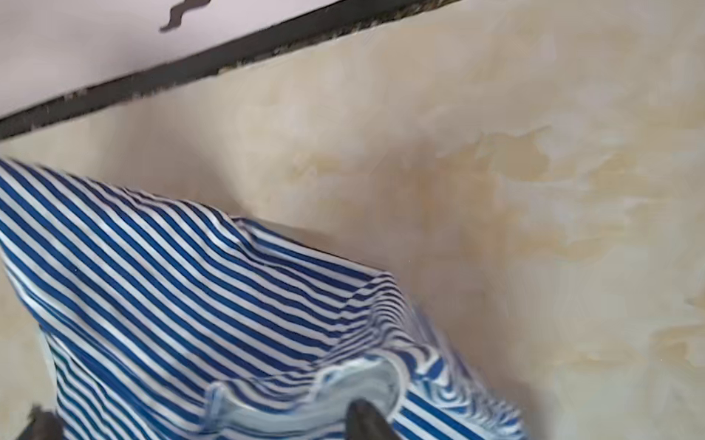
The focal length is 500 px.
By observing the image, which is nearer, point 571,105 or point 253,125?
point 571,105

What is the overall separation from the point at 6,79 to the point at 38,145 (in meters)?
0.086

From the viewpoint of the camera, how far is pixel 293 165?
0.387 meters

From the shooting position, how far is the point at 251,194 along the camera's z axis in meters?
0.397

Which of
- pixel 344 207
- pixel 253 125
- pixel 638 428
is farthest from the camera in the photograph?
pixel 253 125

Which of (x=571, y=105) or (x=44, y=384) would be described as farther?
(x=44, y=384)

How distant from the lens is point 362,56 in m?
0.374

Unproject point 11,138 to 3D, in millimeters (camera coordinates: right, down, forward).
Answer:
(-438, -95, 551)

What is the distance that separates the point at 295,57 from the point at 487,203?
0.175m

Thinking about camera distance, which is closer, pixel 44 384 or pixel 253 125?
pixel 253 125

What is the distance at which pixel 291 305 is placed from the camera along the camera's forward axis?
323mm

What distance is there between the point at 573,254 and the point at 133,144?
1.203ft

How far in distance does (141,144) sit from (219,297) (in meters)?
0.233

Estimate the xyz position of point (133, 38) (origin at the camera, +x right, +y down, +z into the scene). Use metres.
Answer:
(-0.202, -0.158, 0.419)

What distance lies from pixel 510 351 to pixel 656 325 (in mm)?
65

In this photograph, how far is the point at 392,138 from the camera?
0.360 metres

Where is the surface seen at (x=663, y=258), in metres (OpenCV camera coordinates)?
(0.145, 0.014, 0.303)

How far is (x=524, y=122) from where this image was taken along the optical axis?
0.332 meters

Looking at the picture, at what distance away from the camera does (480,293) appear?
0.330 meters

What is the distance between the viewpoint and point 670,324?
0.299 m

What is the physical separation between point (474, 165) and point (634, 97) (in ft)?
0.272

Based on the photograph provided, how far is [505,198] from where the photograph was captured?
1.085 feet

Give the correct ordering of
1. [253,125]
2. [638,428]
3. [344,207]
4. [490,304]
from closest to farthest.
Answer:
1. [638,428]
2. [490,304]
3. [344,207]
4. [253,125]
